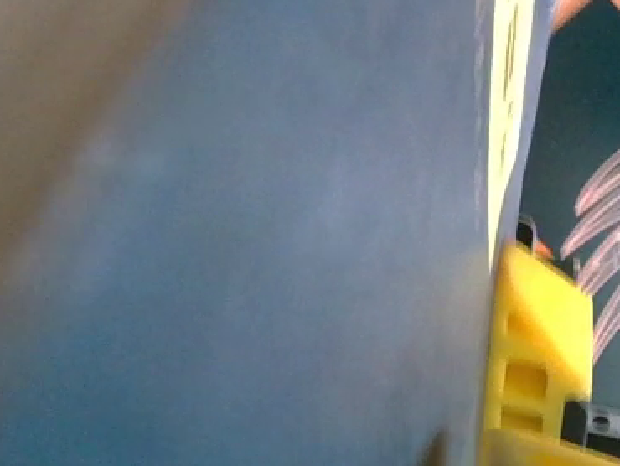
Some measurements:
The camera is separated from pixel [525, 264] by 155 mm.
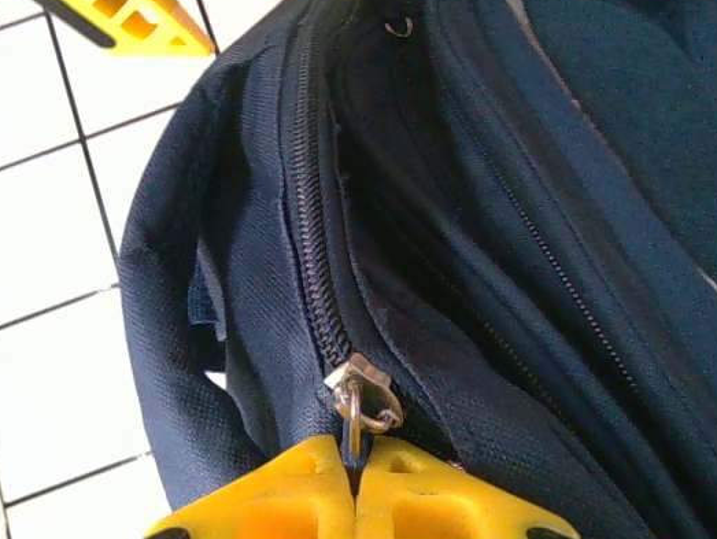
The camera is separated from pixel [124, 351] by 312 mm.
